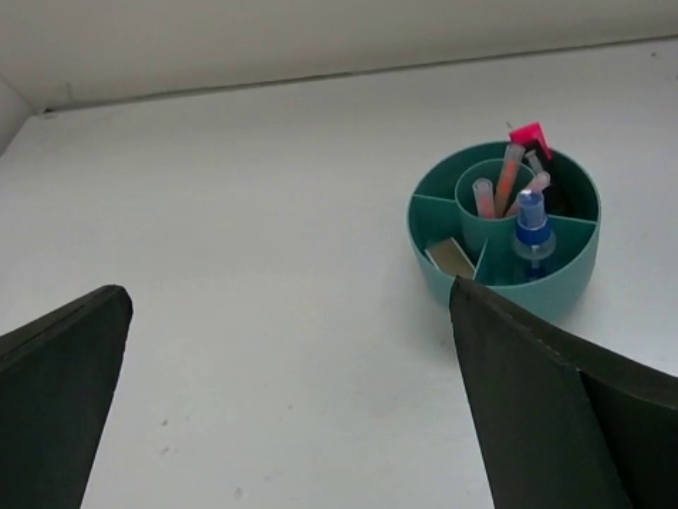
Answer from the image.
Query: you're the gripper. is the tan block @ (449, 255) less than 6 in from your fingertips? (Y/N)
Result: N.
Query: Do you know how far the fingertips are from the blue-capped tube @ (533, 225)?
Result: The blue-capped tube @ (533, 225) is 282 mm away.
